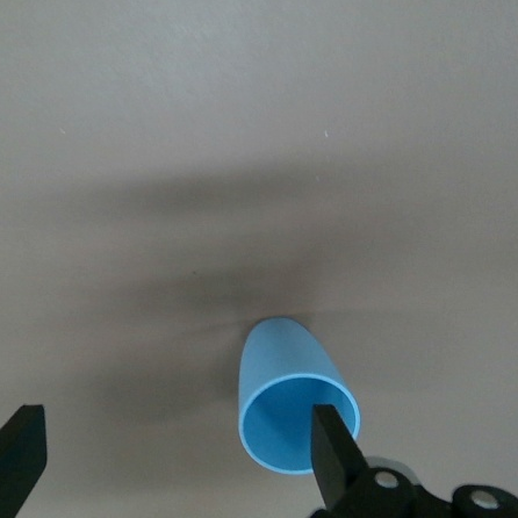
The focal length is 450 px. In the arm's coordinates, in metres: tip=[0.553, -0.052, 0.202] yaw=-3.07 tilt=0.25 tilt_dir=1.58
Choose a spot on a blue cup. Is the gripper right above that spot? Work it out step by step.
Blue cup: pixel (290, 375)
Where the gripper would land: (198, 238)
Error right in the picture ≈ 0.057 m
Error up in the picture ≈ -0.051 m
Picture right, in the arm's axes = (cos(yaw), sin(yaw)) = (cos(-3.07), sin(-3.07)) = (-0.997, -0.072)
Picture up, in the arm's axes = (-sin(yaw), cos(yaw)) = (0.072, -0.997)
Move = error right · picture right + error up · picture up = 0.057 · (-0.997, -0.072) + (-0.051) · (0.072, -0.997) = (-0.061, 0.047) m
New position = tip + move = (0.553, -0.052) + (-0.061, 0.047) = (0.492, -0.005) m
Length of the move = √((-0.061)² + 0.047²) = 0.077 m
Lined up (within 0.02 m)? 0.077 ≥ 0.02, so no
